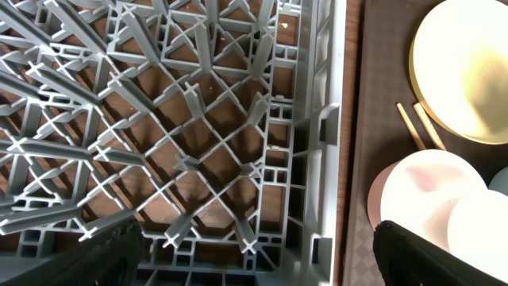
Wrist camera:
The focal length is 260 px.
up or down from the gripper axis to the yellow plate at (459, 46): Up
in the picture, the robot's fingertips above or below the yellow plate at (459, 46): Below
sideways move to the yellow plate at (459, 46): Right: 25.6 centimeters
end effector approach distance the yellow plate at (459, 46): 27.3 centimeters
